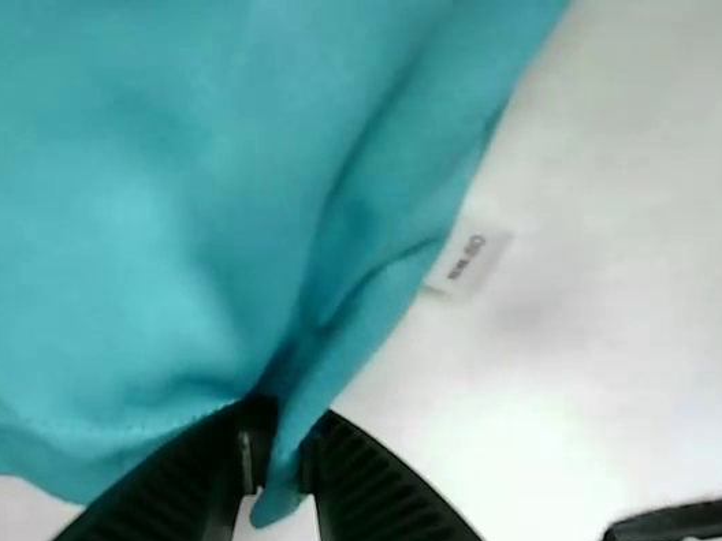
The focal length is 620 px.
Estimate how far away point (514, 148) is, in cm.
9.2
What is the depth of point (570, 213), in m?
0.098
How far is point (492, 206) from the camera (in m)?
0.097
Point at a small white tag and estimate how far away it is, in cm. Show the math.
Location: (473, 249)
Edge pixels: (448, 294), (489, 223)
Span in the image = sqrt((489 - 448)^2 + (294 - 223)^2) = 82 px
Real span ≈ 1.3 cm
Depth = focal length * real span / span in the image = 620 * 1.3 / 82 = 9.8 cm
